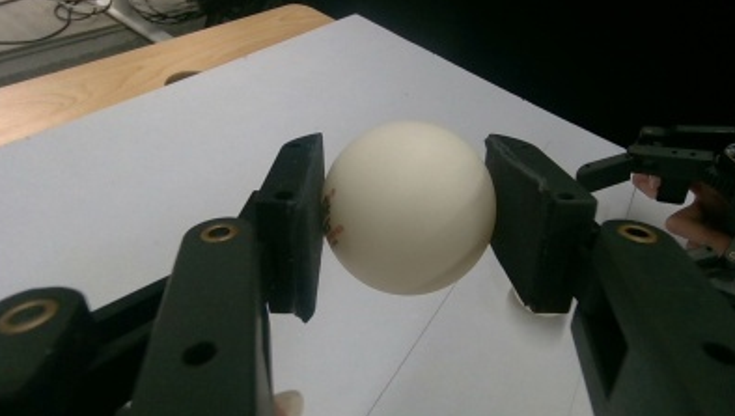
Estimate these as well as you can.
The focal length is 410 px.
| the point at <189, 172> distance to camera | 0.297m. |
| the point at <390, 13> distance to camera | 1.350m. |
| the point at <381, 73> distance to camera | 0.455m. |
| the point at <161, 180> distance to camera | 0.287m. |
